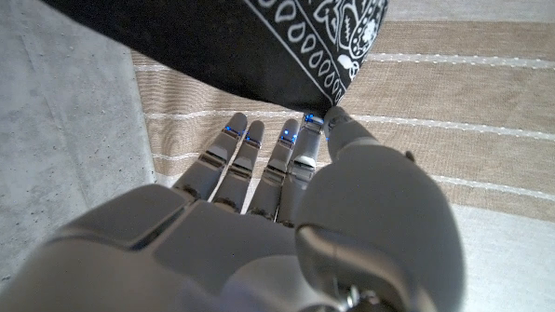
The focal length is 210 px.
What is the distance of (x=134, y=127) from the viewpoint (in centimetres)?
57.1

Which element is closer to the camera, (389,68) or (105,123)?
(389,68)

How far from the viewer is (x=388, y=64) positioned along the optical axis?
392 mm

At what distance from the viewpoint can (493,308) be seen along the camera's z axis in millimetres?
524

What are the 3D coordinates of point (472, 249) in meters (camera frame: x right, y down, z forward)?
(0.473, 0.209, 0.478)

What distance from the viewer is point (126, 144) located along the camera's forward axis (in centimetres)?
55.4

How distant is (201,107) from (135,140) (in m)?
0.222

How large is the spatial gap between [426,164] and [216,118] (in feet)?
1.605

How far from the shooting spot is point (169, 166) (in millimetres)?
605

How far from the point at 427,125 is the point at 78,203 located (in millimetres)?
750

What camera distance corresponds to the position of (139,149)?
59.4 cm

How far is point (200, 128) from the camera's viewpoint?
53.8 cm

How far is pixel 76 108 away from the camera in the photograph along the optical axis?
17.15 inches

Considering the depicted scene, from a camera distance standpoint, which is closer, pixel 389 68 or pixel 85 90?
pixel 389 68

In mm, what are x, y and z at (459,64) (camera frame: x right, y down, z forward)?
(325, -150, 366)

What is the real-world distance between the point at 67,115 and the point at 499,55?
798mm
